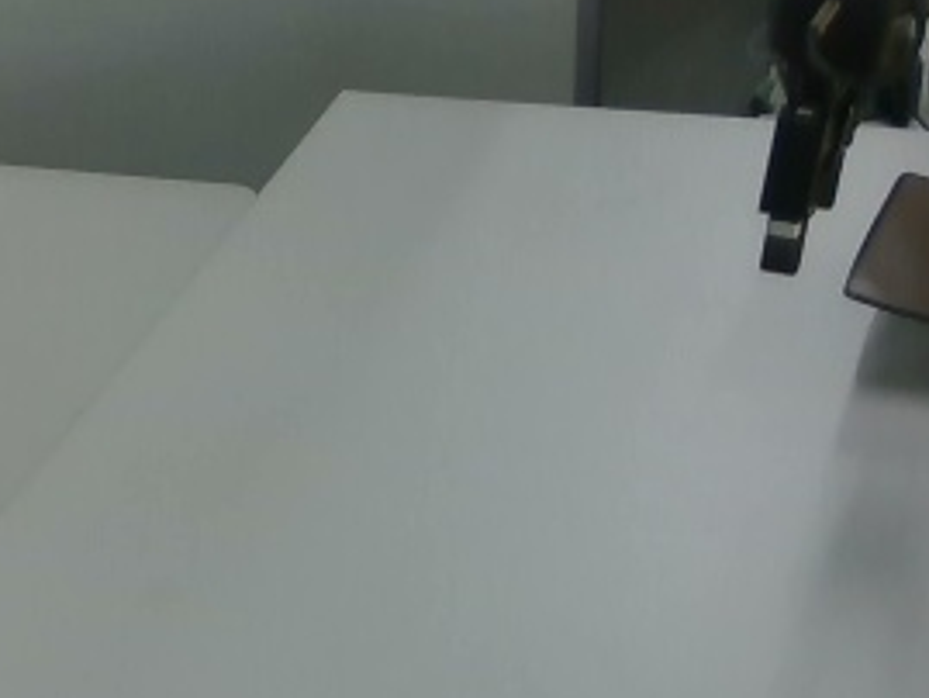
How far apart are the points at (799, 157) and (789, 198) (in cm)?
2.5
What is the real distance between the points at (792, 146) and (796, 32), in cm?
6.3
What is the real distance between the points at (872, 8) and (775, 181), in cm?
10.1
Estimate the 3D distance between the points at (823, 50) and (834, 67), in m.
0.011
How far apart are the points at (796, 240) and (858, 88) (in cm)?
9.4
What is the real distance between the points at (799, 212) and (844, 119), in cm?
6.3
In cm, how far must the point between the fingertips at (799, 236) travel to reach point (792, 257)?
5.8
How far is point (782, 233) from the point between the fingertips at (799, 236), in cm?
6.1
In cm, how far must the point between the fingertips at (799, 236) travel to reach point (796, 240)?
6.2
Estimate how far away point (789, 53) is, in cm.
116.7
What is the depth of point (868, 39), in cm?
114.4
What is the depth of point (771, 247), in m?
1.210
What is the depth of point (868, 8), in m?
1.133
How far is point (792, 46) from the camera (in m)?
1.163
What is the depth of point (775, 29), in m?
1.174
